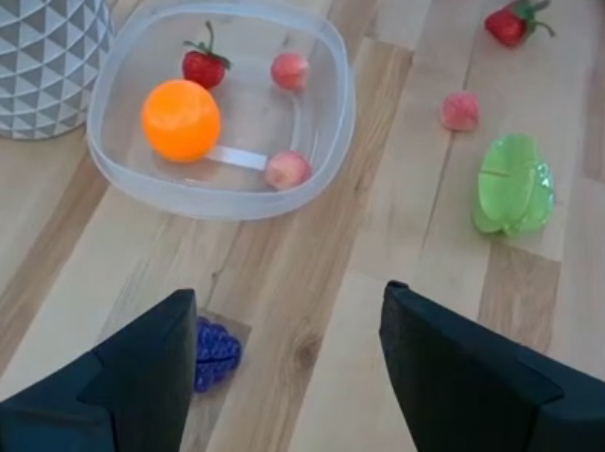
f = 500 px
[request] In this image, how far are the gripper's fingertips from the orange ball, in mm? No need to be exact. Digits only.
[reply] 231
